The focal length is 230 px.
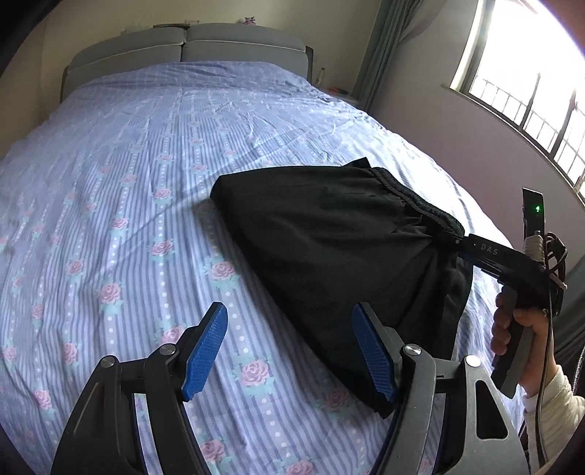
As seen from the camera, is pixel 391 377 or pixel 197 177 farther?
pixel 197 177

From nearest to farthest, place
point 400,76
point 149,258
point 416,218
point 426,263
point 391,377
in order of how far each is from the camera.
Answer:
point 391,377 < point 149,258 < point 426,263 < point 416,218 < point 400,76

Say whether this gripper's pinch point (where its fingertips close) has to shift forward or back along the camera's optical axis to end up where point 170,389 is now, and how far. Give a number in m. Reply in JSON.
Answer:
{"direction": "back", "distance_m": 0.078}

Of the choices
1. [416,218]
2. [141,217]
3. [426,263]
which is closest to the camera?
[141,217]

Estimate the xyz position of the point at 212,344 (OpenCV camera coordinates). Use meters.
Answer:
(-0.035, 0.044, 0.093)

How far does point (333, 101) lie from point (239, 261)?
990mm

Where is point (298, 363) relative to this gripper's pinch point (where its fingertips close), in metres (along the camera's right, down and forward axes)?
(0.007, 0.053, 0.025)

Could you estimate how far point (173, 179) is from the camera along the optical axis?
0.254 meters

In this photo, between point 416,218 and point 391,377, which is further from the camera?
point 416,218

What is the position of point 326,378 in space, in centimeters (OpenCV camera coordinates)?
(2.8, 10.0, 15.2)

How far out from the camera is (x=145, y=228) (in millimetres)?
197

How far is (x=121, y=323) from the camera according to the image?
134mm

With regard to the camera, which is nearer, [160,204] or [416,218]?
[160,204]

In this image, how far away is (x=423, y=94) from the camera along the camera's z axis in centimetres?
116.1

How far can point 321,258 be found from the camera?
20.1 cm

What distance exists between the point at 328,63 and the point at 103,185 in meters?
2.118

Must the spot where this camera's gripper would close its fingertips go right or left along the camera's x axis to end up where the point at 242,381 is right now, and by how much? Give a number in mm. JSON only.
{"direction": "left", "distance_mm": 34}

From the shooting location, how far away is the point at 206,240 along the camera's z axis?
0.678 ft

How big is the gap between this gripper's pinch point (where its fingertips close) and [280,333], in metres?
0.050

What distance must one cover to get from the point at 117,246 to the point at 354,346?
23.3 centimetres

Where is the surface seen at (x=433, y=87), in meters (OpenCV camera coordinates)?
(1.045, -1.174, 1.070)

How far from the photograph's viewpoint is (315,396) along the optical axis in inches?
5.56

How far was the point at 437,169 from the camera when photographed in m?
0.574

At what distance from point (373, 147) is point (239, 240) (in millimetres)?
463

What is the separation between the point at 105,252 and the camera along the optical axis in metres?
0.167

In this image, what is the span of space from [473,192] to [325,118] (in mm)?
1181

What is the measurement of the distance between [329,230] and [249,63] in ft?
4.274
